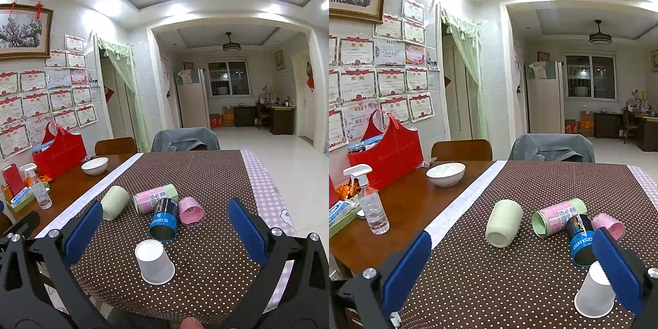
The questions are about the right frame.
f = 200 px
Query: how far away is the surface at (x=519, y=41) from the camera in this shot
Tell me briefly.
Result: Around 326.0 centimetres.
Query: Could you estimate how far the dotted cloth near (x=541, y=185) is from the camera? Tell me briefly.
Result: About 72.3 centimetres from the camera.
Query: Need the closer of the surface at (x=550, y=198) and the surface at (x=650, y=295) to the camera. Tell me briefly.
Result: The surface at (x=650, y=295).
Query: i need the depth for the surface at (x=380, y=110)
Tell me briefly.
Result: Depth: 100.1 centimetres.
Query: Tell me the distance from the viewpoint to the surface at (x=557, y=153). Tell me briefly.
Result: Estimated at 114.7 centimetres.
